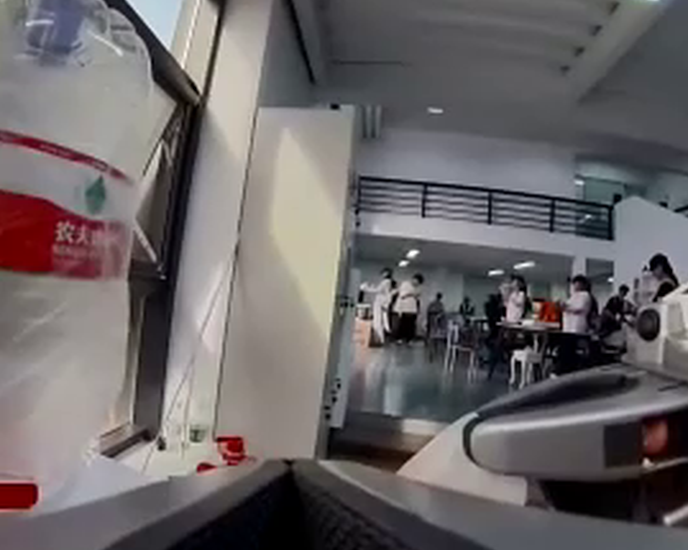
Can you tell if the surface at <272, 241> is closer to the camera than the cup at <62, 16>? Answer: No
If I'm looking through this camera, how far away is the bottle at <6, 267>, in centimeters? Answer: It's 21.0cm away.
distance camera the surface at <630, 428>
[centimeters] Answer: Roughly 13.1cm from the viewpoint.
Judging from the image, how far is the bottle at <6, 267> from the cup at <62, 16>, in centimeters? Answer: Approximately 20.6cm.
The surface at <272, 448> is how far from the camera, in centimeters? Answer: About 141.2cm from the camera.
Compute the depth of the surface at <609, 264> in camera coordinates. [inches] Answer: 187.5in.
